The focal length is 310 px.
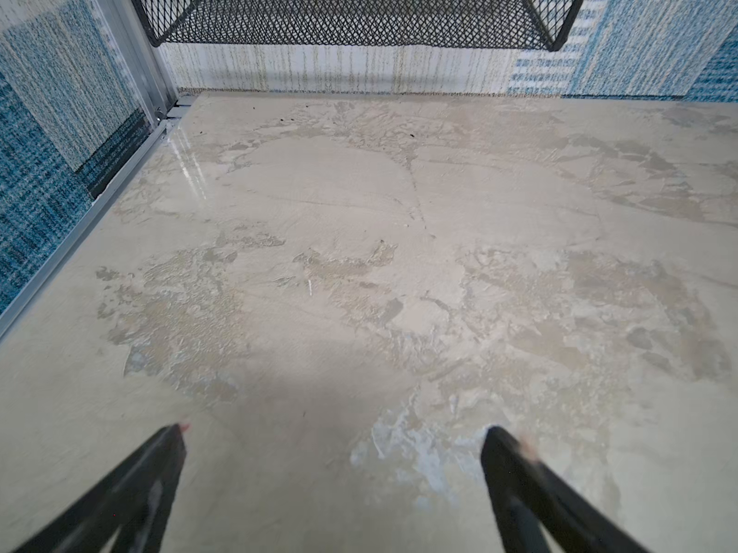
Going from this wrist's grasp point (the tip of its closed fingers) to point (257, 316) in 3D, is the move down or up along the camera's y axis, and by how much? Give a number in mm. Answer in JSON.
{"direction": "up", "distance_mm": 24}

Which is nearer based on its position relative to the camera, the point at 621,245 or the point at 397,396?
the point at 397,396

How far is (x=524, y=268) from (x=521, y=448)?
160 millimetres

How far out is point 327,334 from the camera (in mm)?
187

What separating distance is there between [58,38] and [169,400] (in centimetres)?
34.7

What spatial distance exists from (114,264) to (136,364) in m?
0.084

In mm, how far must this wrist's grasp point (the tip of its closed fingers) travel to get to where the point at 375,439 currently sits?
70

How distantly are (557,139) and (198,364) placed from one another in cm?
36.1

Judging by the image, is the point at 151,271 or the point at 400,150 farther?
the point at 400,150

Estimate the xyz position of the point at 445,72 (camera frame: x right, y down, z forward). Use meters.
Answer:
(0.088, -0.226, 0.375)

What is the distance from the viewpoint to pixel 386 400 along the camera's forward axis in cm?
16.8

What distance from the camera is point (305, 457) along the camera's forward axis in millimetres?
150

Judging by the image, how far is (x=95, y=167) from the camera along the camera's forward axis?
12.15 inches

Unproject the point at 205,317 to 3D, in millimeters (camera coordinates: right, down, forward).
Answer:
(-105, 25, 187)

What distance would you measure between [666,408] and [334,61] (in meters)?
0.401

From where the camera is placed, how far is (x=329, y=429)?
0.158 meters

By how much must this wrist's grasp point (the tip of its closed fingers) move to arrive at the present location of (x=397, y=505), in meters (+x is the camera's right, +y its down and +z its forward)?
(0.025, 0.047, 0.049)

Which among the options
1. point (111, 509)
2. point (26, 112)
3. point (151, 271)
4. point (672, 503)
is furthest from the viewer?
point (26, 112)

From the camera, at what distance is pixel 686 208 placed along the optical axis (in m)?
0.268

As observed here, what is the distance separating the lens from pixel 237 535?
130 mm

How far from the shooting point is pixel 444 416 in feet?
0.544

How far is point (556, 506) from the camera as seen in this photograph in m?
0.074

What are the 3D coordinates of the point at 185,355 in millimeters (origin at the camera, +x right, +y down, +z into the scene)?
(-109, 44, 172)

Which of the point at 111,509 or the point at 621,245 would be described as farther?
the point at 621,245

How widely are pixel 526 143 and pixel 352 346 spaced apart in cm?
26.1

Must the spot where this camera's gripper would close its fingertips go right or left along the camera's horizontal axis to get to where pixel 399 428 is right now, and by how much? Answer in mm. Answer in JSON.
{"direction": "right", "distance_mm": 27}

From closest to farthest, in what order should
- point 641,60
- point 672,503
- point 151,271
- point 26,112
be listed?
point 672,503, point 151,271, point 26,112, point 641,60
